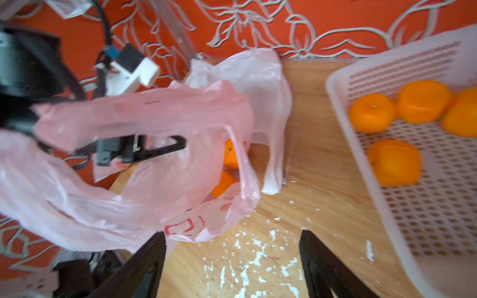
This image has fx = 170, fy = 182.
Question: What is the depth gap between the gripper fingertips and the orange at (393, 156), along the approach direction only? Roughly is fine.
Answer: Something like 18 centimeters.

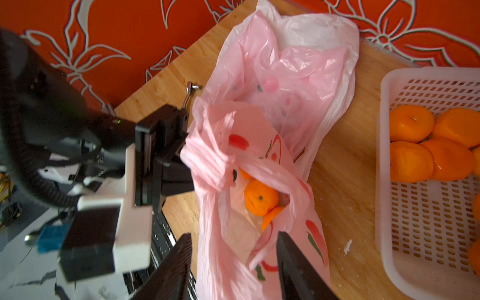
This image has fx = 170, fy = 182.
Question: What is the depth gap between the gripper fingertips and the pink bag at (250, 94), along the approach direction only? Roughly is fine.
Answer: Something like 44 centimeters.

